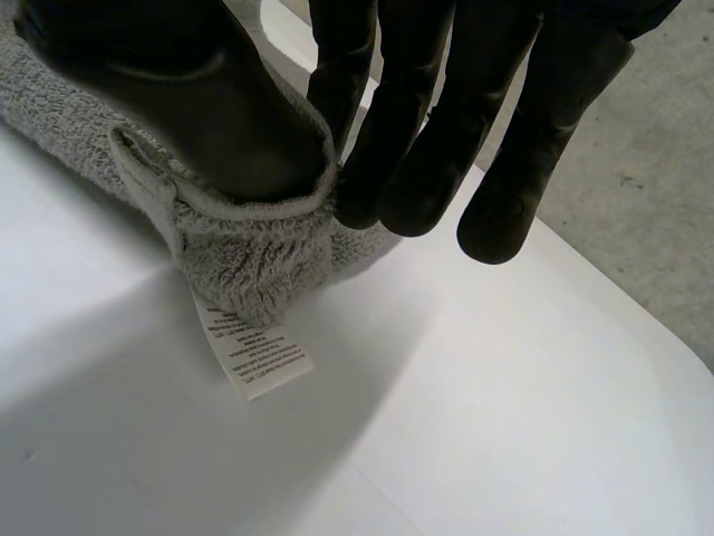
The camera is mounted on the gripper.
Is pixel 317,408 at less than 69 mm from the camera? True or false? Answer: false
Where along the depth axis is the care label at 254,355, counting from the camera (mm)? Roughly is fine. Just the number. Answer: 160
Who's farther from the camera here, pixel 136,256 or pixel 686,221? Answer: pixel 686,221
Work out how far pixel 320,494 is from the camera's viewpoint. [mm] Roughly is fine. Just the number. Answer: 138
